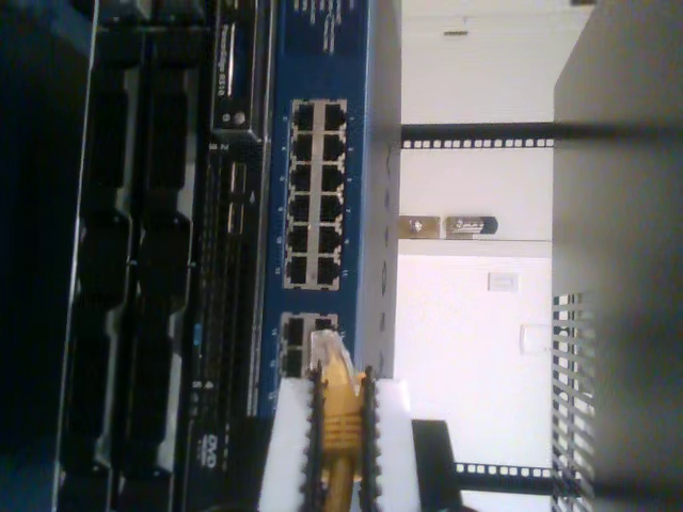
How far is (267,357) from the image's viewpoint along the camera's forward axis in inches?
11.36

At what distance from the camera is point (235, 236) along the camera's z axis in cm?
28.7

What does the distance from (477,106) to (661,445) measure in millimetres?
3847

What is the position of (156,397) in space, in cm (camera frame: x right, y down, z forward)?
(-8.3, 6.2, 27.9)

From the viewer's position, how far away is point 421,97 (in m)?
4.082

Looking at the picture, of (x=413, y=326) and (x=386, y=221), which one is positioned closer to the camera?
(x=386, y=221)

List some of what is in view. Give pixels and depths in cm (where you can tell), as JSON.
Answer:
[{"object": "clear plug", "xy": [326, 346]}, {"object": "blue switch", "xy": [321, 213], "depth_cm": 29.3}, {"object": "cable", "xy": [338, 421]}]

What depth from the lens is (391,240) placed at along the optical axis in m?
0.445

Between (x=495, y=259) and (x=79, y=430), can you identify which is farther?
(x=495, y=259)

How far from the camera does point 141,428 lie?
278 mm

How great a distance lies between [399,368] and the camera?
380.4 cm

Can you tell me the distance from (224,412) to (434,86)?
13.108 ft

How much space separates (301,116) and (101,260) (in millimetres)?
110

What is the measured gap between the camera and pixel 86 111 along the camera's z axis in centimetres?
30.0

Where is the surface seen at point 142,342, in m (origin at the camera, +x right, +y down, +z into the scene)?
(-0.089, 0.039, 0.282)

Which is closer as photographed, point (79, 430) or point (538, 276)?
point (79, 430)

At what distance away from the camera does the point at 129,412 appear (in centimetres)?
28.0

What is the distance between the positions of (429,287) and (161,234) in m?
3.567
